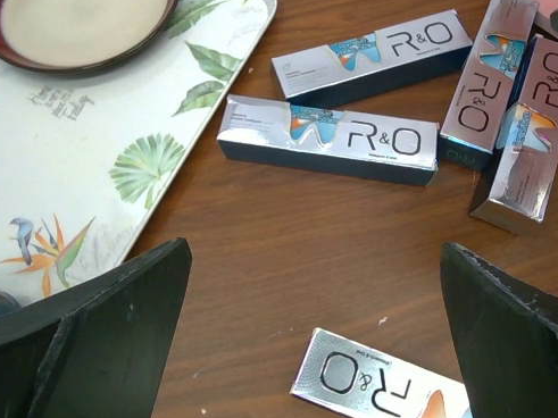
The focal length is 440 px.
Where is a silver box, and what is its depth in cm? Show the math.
Position in the image: (279, 133)
Edges: (221, 125), (436, 155)
Apparent span = √((436 − 221)² + (155 − 125)²) = 217 px
True span ≈ 18.3 cm
Distance = focal length × true span / apparent span = 440 × 18.3 / 217 = 37.1 cm
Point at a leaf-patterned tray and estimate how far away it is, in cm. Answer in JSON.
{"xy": [74, 159], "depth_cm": 39.8}
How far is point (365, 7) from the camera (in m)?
0.49
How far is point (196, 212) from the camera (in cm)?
38.7
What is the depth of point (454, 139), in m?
0.38
